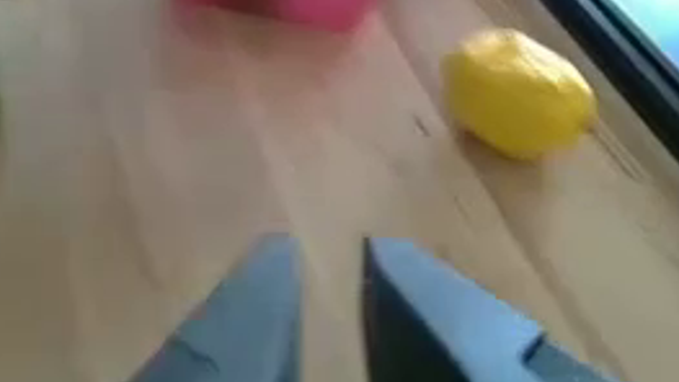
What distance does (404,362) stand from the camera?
0.284ft

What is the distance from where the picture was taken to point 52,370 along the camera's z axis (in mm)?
292

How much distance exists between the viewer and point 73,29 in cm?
41.3

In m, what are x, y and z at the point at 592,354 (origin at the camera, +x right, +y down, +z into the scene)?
(0.093, 0.060, 0.327)

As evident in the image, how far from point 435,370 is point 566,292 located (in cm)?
27.9

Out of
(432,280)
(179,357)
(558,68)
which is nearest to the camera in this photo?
(179,357)

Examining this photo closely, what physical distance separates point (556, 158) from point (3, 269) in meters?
0.244

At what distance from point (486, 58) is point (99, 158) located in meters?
0.173

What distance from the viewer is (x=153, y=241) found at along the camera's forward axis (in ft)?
1.095

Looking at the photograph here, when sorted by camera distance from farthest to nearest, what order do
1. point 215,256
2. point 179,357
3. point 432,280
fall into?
point 215,256 → point 432,280 → point 179,357

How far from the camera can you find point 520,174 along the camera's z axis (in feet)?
1.261

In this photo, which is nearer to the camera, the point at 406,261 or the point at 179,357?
the point at 179,357

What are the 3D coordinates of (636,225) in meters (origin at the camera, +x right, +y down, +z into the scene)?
(0.125, 0.014, 0.372)

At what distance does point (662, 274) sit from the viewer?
0.356 meters

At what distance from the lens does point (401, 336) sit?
0.087m

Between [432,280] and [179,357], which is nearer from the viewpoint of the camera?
[179,357]

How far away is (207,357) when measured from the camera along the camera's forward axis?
0.234ft

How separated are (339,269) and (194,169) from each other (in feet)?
0.256

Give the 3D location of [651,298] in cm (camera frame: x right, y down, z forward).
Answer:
(12.2, 4.1, 34.8)

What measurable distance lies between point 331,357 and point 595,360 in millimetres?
98

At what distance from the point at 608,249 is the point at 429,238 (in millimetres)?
74

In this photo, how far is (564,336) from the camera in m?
0.330

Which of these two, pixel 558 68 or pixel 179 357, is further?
pixel 558 68
